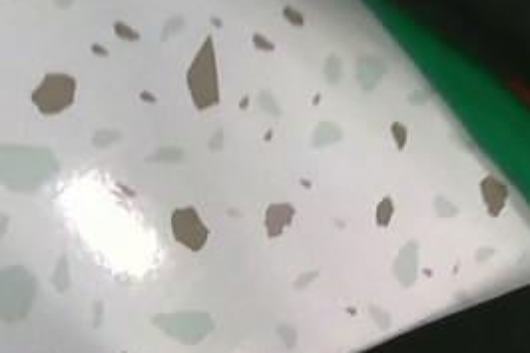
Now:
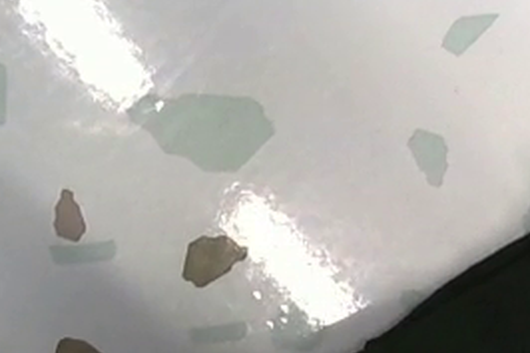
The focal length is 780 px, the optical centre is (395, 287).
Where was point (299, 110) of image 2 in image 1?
[226, 317]
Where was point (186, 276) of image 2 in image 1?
out of view
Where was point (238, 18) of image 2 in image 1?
[200, 279]
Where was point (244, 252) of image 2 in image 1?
out of view
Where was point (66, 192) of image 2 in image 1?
out of view
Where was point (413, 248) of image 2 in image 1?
out of view
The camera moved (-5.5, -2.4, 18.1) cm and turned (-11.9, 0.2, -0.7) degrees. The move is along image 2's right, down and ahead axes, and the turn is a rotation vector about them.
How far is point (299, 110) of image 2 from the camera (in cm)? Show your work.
Match in image 1: (226, 317)
Lens distortion: small
Without the rotation = (226, 317) rotated by (11.9, -0.2, 0.7) degrees = (221, 152)
Disparity in x = 221 - 299 = -78 px
Pixels from centre = 221 - 395 = -174 px
Depth = (focal length * move right - pixels from centre * move ahead) / disparity = (780 * (-5.5) - (-174) * 18.1) / (-78) = (-4290 - (-3149.4)) / (-78) = -1140.6 / (-78) = 14.6 cm
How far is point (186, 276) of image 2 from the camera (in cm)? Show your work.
Match in image 1: out of view, so can't triangulate
Depth ≈ 14.1 cm
